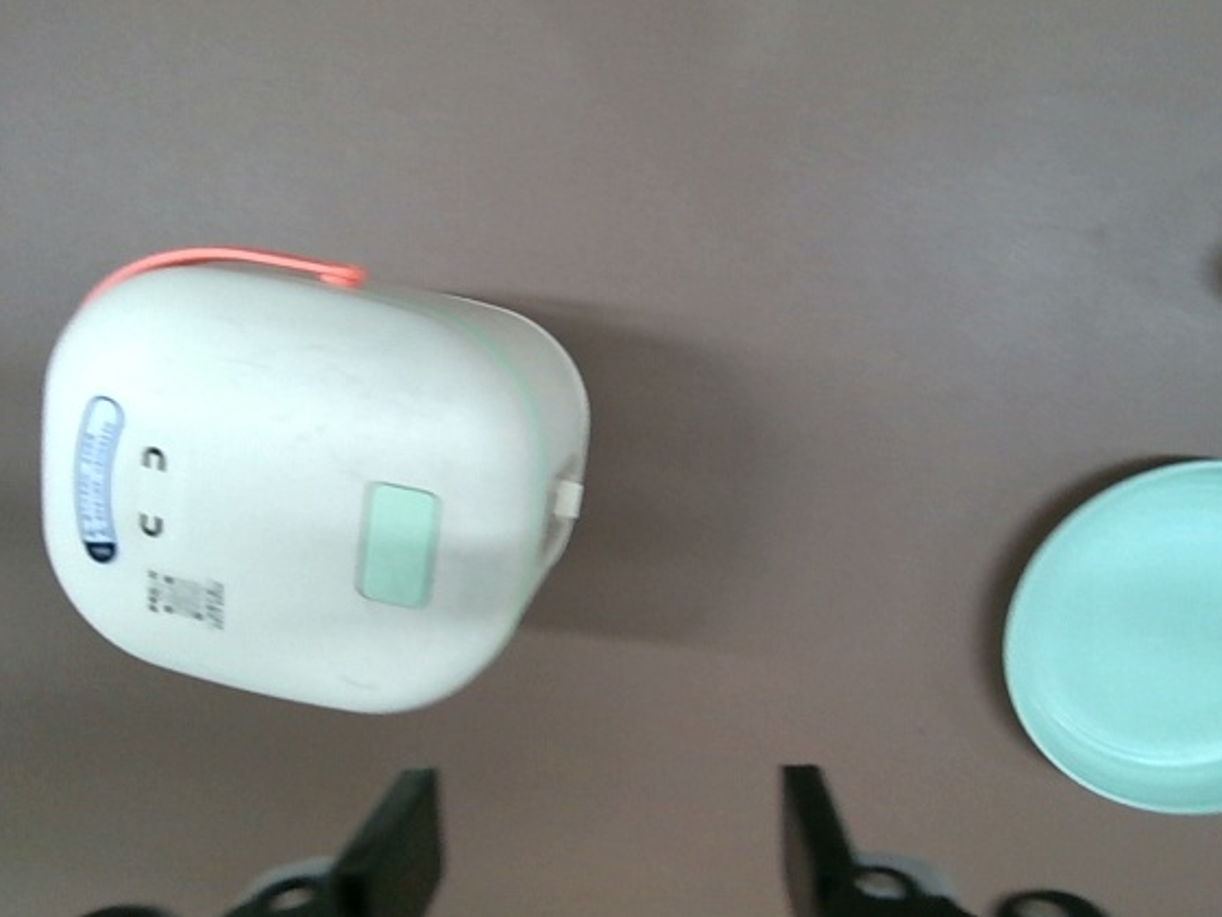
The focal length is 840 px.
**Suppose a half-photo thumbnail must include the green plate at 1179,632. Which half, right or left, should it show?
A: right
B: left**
A

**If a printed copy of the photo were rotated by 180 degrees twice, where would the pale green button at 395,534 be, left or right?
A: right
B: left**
B

